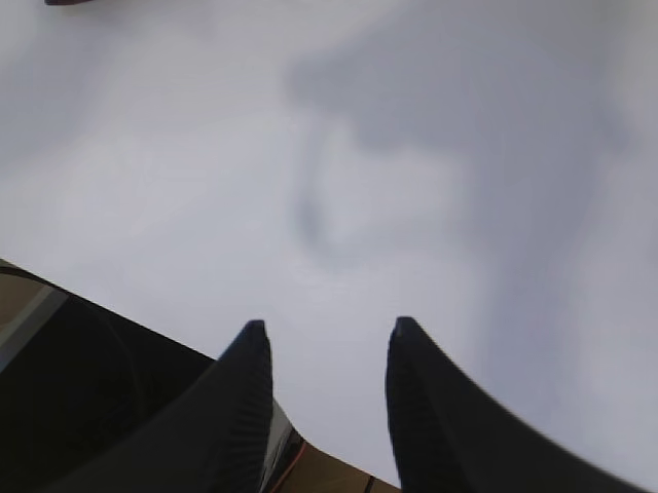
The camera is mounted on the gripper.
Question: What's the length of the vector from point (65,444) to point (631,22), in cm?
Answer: 57 cm or so.

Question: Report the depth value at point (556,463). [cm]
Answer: The camera is 6 cm from point (556,463).

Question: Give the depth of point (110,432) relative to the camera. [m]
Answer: About 0.50 m from the camera.

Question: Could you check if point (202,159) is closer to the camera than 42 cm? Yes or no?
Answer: yes

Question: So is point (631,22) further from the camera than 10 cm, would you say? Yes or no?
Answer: yes

